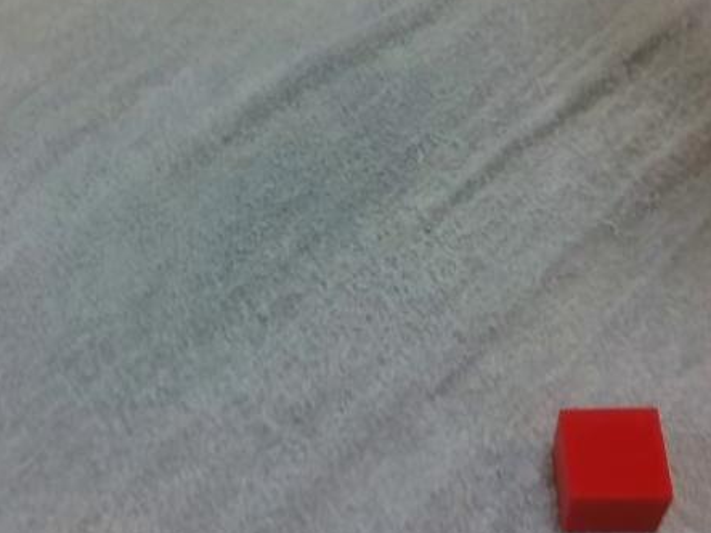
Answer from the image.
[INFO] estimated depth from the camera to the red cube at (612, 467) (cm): 36.6
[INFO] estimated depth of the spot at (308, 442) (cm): 41.5
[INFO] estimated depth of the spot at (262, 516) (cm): 39.5
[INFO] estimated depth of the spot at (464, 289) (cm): 45.8
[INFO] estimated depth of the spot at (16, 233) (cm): 50.5
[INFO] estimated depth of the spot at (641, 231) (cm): 46.9
